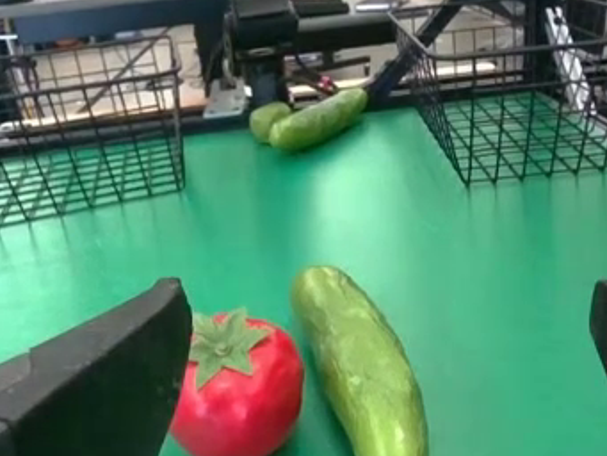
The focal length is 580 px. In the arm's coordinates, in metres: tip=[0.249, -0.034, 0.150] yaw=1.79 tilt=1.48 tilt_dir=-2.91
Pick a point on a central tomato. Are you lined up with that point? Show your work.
Central tomato: at (235, 390)
Spot straight below the gripper: below the image
Gap right in the image ≈ -0.067 m
Gap up in the image ≈ 0.101 m
Image right, in the arm's axes = (cos(yaw), sin(yaw)) = (cos(1.79), sin(1.79)) = (-0.217, 0.976)
Image up, in the arm's axes = (-sin(yaw), cos(yaw)) = (-0.976, -0.217)
Move = gap right × image right + gap up × image up = -0.067 × (-0.217, 0.976) + 0.101 × (-0.976, -0.217) = (-0.084, -0.087) m
Target = tip + move = (0.249, -0.034) + (-0.084, -0.087) = (0.165, -0.121) m
Distance to move = √((-0.084)² + (-0.087)²) = 0.121 m
Lined up (within 0.02 m)? 0.121 ≥ 0.02, so no
